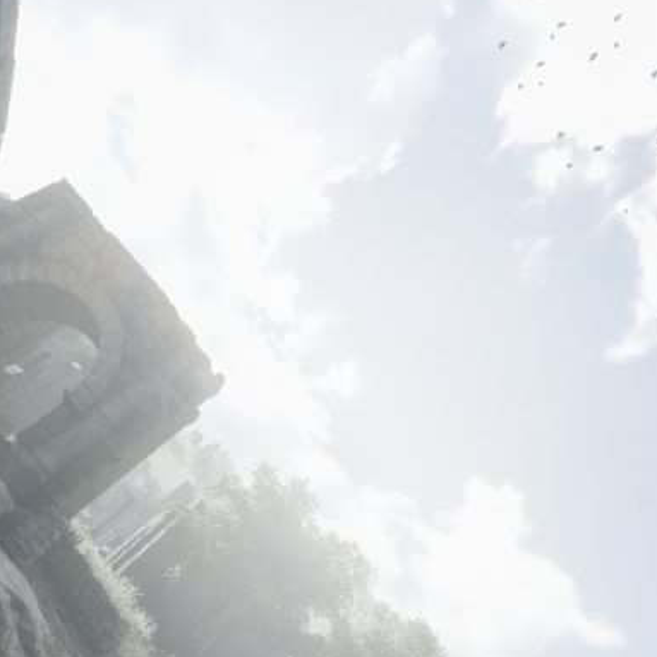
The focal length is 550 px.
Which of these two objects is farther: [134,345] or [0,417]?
[0,417]

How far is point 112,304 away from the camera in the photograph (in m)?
15.1

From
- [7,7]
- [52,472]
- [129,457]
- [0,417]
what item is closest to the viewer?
[7,7]

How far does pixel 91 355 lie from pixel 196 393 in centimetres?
4258

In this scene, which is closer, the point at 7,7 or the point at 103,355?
the point at 7,7

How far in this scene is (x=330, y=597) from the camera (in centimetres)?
2289

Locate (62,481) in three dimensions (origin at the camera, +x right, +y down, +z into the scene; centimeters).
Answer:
(-656, 375, 1317)

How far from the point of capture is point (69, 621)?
12.0 m

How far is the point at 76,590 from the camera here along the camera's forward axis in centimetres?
1256

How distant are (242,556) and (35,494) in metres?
11.1

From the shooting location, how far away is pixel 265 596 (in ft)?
65.1

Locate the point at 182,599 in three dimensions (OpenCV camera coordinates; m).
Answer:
(-7.69, 14.13, 28.11)

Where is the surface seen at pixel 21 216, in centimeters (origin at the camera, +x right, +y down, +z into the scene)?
(-873, -313, 1526)

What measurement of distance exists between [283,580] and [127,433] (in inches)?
410

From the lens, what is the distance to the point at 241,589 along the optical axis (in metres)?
21.1

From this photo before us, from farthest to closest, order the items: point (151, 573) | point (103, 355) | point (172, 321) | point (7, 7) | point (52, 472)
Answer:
point (151, 573) > point (172, 321) > point (103, 355) > point (52, 472) > point (7, 7)

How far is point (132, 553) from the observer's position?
31930 millimetres

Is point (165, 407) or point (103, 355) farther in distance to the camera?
point (103, 355)

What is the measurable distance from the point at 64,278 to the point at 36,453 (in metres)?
4.82

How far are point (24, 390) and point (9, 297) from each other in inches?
752

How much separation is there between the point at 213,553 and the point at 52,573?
10.6 meters

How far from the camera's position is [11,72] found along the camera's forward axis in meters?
3.81

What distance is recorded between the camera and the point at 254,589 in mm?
21194
